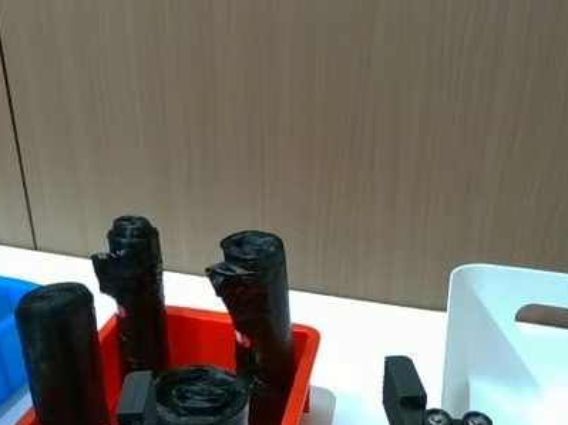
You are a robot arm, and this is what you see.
Point (498, 232) and point (61, 70): distance, in centimetres?
About 51.3 cm
Where along the depth axis is point (432, 186), counting from the camera, in centimetres?
About 57.5 cm
Can you tell how far point (34, 284) is from the camera, in centimetres?
About 51.8 cm
Report the depth value at point (325, 57). [centimetres]
About 55.5 cm
Give me the depth of point (498, 232). [centimetres]
About 57.5 cm
What depth would a depth sensor at the camera report for point (533, 259), in centimetres?
About 57.7 cm
Is point (450, 182) more distant from the camera than 40 cm? Answer yes or no.
Yes
How far are point (432, 186) and point (325, 57) from each other, in centimetres?
About 16.9 cm
